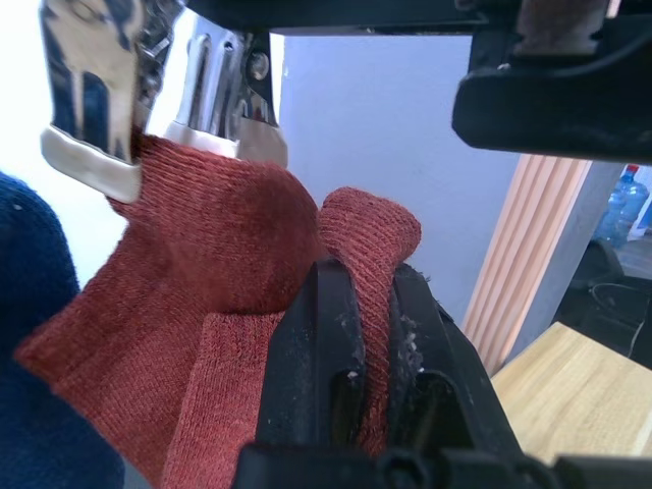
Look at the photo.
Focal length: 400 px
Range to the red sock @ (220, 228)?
Around 0.100 metres

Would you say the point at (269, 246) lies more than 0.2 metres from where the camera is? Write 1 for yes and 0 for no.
0

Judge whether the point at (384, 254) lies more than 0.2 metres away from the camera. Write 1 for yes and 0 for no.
0

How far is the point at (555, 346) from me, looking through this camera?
Around 0.363 metres

